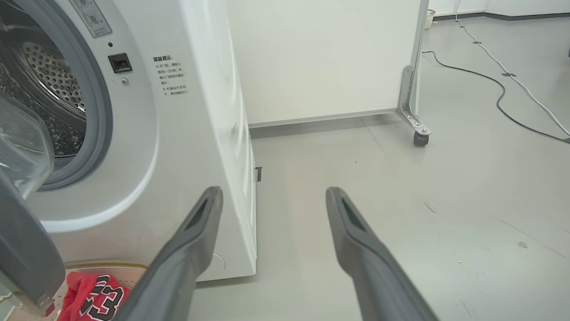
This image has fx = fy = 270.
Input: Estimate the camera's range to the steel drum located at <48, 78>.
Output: 55.2 cm
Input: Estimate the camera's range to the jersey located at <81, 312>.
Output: 32.2 cm
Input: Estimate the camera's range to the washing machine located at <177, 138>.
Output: 31.2 cm
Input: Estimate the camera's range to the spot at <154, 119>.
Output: 31.0 cm
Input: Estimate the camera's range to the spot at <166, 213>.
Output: 37.7 cm
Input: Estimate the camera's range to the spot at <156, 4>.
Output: 23.5 cm
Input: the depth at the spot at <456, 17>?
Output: 247.9 cm
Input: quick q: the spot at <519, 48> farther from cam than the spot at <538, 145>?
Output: yes
